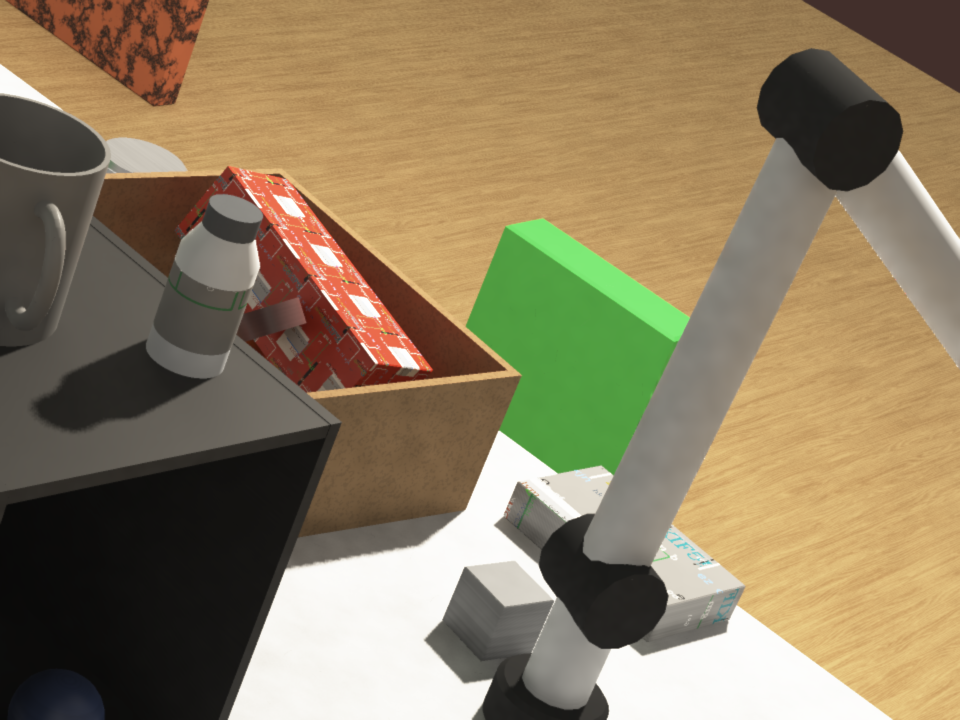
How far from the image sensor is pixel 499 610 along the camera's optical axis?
5.630ft

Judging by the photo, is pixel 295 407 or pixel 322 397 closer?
pixel 295 407

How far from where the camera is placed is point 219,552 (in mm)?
1468

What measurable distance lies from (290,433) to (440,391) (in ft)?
1.42

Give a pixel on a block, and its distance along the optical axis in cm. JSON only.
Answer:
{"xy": [497, 610], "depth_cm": 171.8}

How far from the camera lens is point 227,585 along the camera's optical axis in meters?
1.47

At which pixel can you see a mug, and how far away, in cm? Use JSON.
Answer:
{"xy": [43, 211], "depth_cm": 129.8}

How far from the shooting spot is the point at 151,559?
4.942 feet

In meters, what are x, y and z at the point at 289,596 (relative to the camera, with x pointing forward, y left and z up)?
(1.719, 0.128, -0.159)

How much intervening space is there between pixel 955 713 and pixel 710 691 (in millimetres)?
2015

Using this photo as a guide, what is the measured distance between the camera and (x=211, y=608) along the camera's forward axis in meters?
1.48

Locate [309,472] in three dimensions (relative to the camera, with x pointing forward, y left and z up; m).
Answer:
(1.412, 0.094, -0.062)

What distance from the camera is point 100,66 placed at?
467.1 centimetres

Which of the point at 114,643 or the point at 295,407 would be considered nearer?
the point at 295,407

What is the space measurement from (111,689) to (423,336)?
18.23 inches

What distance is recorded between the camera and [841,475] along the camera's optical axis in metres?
4.29

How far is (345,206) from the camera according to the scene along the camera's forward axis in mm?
4528

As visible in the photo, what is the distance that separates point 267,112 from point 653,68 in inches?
51.15

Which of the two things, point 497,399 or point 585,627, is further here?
point 497,399
